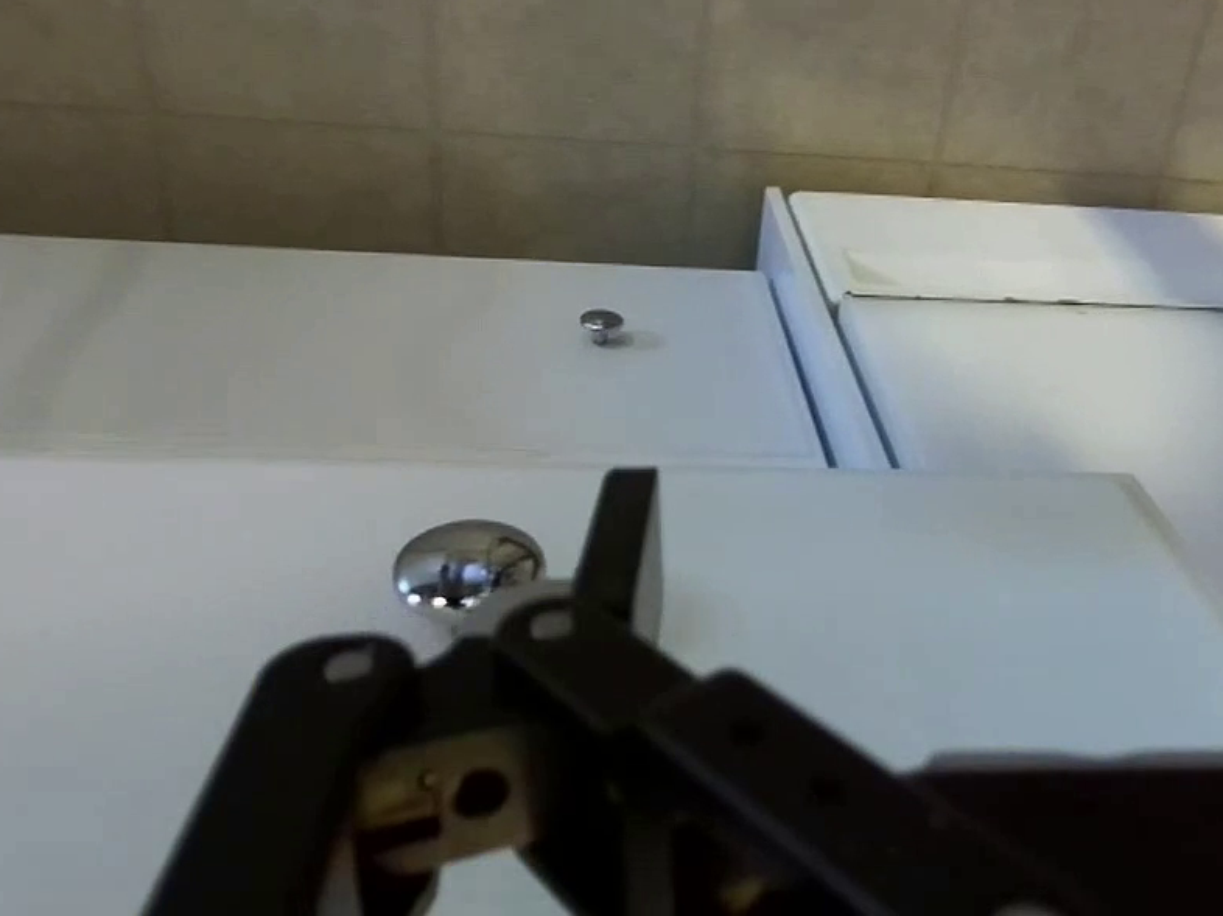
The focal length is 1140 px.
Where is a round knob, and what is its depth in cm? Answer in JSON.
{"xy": [476, 555], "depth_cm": 23.7}
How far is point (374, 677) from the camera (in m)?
0.105
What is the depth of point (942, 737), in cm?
23.2
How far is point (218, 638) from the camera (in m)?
0.235
